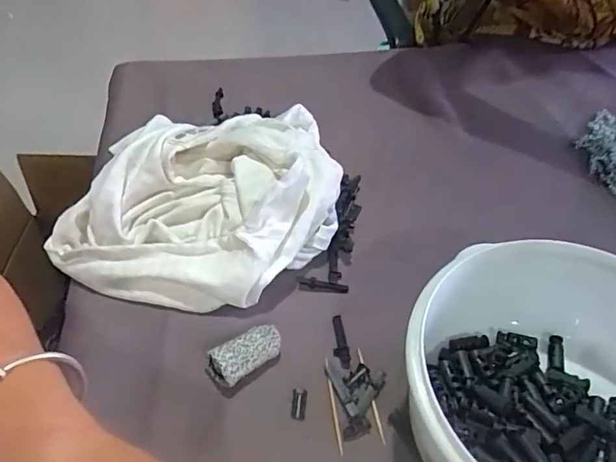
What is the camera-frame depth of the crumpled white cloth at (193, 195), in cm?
37.8
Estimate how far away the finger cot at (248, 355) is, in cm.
31.8
